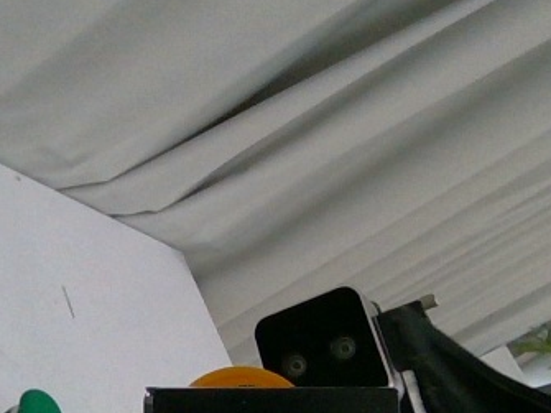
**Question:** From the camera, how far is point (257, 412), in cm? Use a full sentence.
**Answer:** The distance between the lens and point (257, 412) is 8.4cm.

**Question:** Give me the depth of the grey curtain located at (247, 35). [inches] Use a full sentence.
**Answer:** From where the picture was taken, the grey curtain located at (247, 35) is about 25.3in away.

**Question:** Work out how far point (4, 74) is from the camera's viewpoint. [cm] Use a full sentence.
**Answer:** The estimated depth of point (4, 74) from the camera is 55.3cm.

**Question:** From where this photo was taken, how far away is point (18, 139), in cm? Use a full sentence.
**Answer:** The z-distance from the camera to point (18, 139) is 64.0cm.

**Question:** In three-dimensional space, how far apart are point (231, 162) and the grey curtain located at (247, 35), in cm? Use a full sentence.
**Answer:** Point (231, 162) and the grey curtain located at (247, 35) sit about 23.5cm from each other.

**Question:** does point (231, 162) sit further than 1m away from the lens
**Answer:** No.

